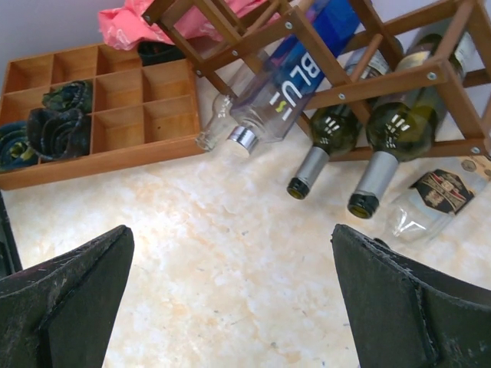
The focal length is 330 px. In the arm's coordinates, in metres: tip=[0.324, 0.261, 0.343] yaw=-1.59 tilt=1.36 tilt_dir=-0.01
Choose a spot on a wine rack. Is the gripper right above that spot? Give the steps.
Wine rack: at (240, 44)
Going straight down, the gripper lands at: (247, 319)
Offset right in the picture ≈ -0.004 m
Offset up in the picture ≈ 0.304 m
Picture right, in the arm's axes = (cos(yaw), sin(yaw)) = (cos(-1.59), sin(-1.59)) = (-0.019, -1.000)
Picture up, in the arm's axes = (-sin(yaw), cos(yaw)) = (1.000, -0.019)
Move = offset right × picture right + offset up × picture up = -0.004 × (-0.019, -1.000) + 0.304 × (1.000, -0.019) = (0.304, -0.002) m
Goal = tip + move = (0.324, 0.261) + (0.304, -0.002) = (0.628, 0.259) m
Distance to move = √(0.304² + (-0.002)²) = 0.304 m
Lined up (within 0.02 m)? 0.304 ≥ 0.02, so no
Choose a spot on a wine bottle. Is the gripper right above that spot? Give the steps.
Wine bottle: at (335, 124)
Going straight down, the gripper lands at: (247, 319)
Offset right in the picture ≈ 0.121 m
Offset up in the picture ≈ 0.229 m
Picture right, in the arm's axes = (cos(yaw), sin(yaw)) = (cos(-1.59), sin(-1.59)) = (-0.019, -1.000)
Picture up, in the arm's axes = (-sin(yaw), cos(yaw)) = (1.000, -0.019)
Move = offset right × picture right + offset up × picture up = 0.121 × (-0.019, -1.000) + 0.229 × (1.000, -0.019) = (0.227, -0.125) m
Goal = tip + move = (0.324, 0.261) + (0.227, -0.125) = (0.551, 0.136) m
Distance to move = √(0.227² + (-0.125)²) = 0.259 m
Lined up (within 0.02 m)? 0.259 ≥ 0.02, so no
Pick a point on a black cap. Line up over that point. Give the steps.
Black cap: at (362, 203)
Going straight down, the gripper lands at: (247, 319)
Offset right in the picture ≈ 0.117 m
Offset up in the picture ≈ 0.087 m
Picture right, in the arm's axes = (cos(yaw), sin(yaw)) = (cos(-1.59), sin(-1.59)) = (-0.019, -1.000)
Picture up, in the arm's axes = (-sin(yaw), cos(yaw)) = (1.000, -0.019)
Move = offset right × picture right + offset up × picture up = 0.117 × (-0.019, -1.000) + 0.087 × (1.000, -0.019) = (0.085, -0.119) m
Goal = tip + move = (0.324, 0.261) + (0.085, -0.119) = (0.409, 0.142) m
Distance to move = √(0.085² + (-0.119)²) = 0.146 m
Lined up before the move (within 0.02 m)? 0.146 ≥ 0.02, so no
